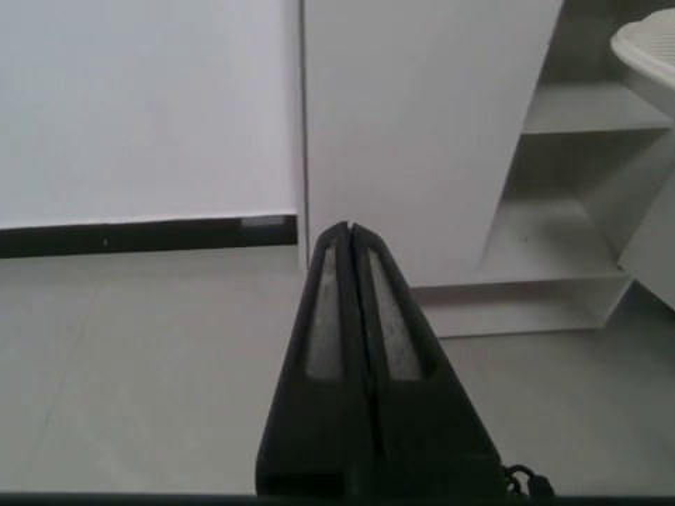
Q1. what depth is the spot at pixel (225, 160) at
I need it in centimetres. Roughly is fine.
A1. Maybe 65 centimetres.

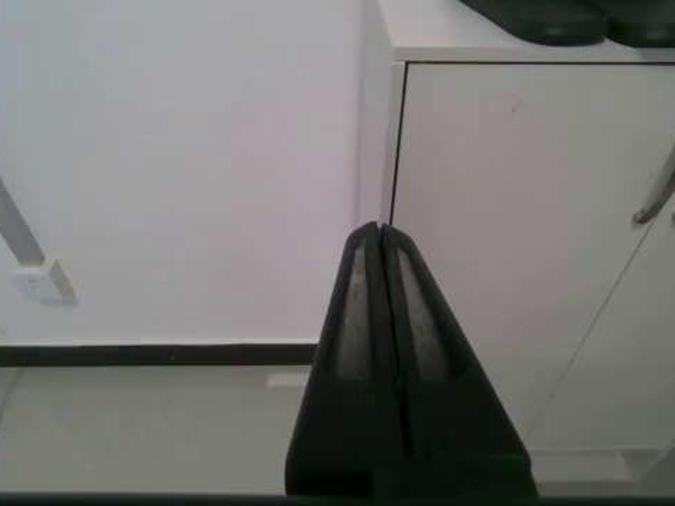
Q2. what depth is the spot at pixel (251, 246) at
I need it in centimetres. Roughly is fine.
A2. Maybe 64 centimetres.

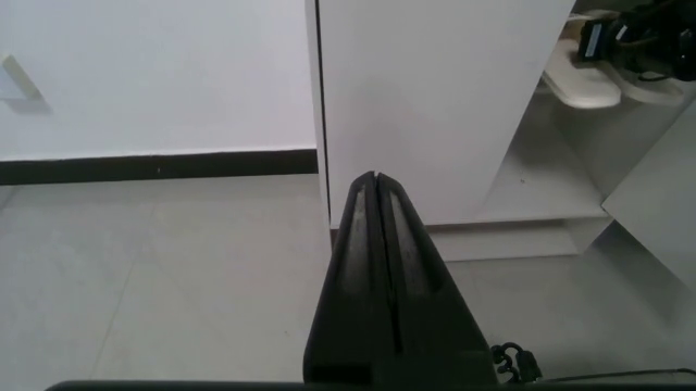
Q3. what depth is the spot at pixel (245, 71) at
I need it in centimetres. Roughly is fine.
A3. Maybe 53 centimetres.

